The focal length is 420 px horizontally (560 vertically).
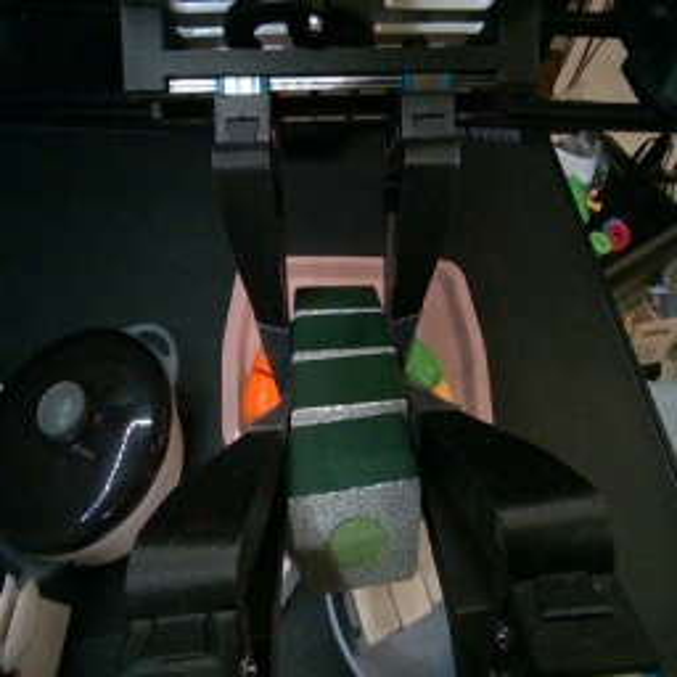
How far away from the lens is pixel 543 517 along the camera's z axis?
0.073 m

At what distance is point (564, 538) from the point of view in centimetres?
7.2

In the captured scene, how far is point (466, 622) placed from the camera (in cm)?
10.1

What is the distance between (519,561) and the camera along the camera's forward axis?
72mm

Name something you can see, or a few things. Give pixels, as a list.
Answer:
- black lidded pot (80, 450)
- green sushi roll (353, 371)
- pink tray (244, 331)

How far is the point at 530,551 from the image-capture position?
7.2 cm

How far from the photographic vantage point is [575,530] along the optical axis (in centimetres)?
7.3

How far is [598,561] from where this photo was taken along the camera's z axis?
0.073 metres
